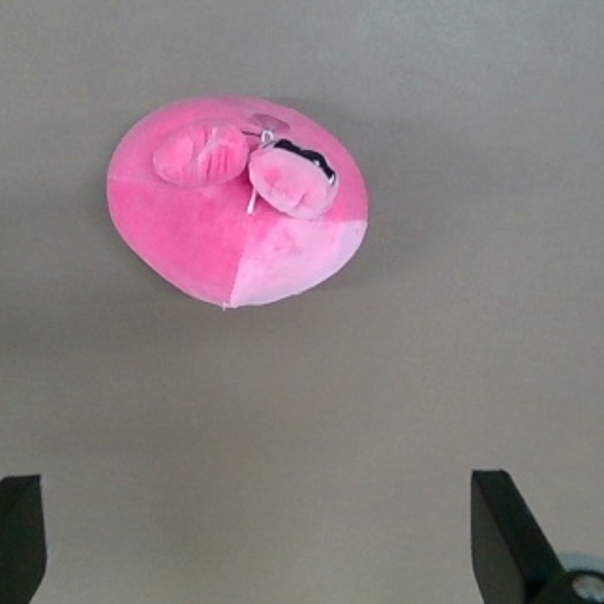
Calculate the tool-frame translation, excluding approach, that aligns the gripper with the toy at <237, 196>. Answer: Left 1.2 inches; up 1.7 inches
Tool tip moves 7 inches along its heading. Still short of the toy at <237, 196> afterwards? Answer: Yep
